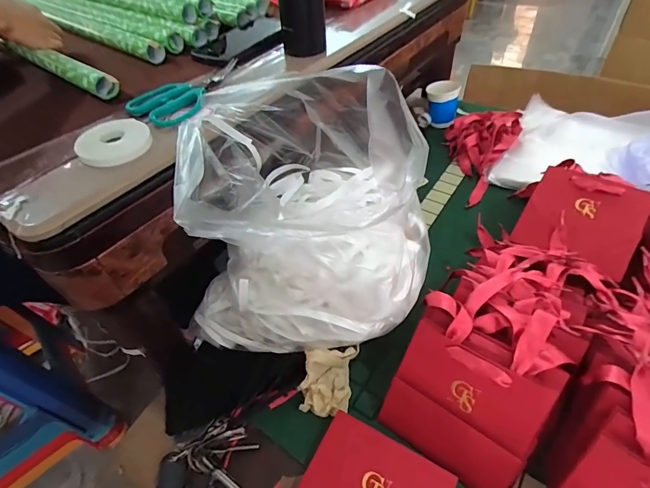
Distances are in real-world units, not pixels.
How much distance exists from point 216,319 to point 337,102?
0.299m

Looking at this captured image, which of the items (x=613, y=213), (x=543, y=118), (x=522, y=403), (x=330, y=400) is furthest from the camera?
(x=543, y=118)

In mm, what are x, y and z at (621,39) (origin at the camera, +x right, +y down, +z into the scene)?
(1387, -959, 1775)

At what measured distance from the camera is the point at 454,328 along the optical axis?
398mm

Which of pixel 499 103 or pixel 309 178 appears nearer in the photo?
pixel 309 178

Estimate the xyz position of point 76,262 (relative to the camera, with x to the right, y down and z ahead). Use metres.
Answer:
(-0.237, 0.017, 0.361)

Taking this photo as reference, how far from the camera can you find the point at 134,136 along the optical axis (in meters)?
0.399

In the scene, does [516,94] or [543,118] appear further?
[516,94]

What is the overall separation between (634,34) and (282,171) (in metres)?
2.101

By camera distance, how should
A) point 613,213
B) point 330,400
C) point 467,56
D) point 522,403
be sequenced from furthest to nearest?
point 467,56 > point 613,213 > point 330,400 > point 522,403

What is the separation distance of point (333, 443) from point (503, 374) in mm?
196

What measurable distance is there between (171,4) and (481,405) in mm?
711

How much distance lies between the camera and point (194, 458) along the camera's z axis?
424 mm

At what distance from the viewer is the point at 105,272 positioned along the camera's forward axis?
38.9 centimetres

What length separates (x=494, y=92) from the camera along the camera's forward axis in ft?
4.093

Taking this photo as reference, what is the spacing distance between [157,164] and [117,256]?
114 millimetres

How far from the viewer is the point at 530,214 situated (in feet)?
1.790

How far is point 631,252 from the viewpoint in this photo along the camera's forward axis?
1.636 feet

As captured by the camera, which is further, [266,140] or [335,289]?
[266,140]

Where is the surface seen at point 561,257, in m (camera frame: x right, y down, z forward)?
(0.308, 0.018, 0.494)

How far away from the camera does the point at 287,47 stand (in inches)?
21.56

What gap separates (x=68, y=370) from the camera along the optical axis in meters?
0.871

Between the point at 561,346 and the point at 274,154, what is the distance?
39.7 centimetres
